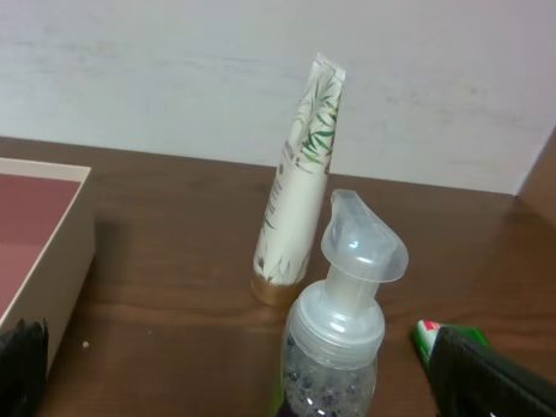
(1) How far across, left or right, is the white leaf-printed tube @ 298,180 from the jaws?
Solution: 1.7 in to the right, more or less.
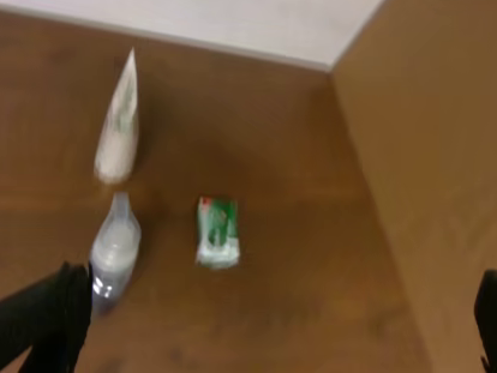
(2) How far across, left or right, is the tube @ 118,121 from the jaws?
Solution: 7.1 in to the left, more or less.
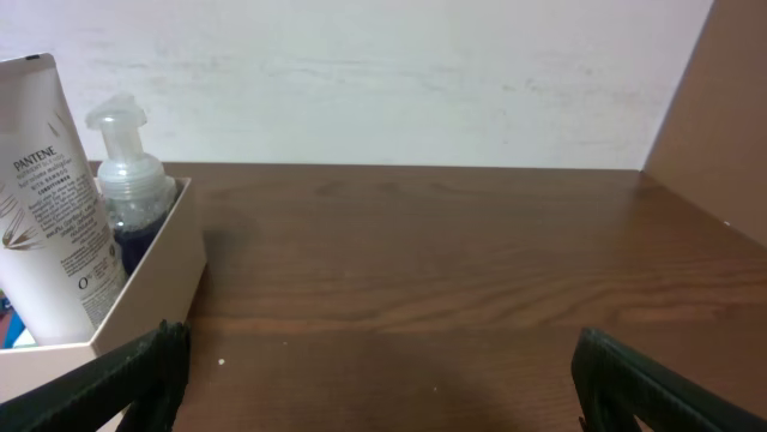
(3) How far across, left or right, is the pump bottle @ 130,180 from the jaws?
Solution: 6.9 in to the left, more or less.
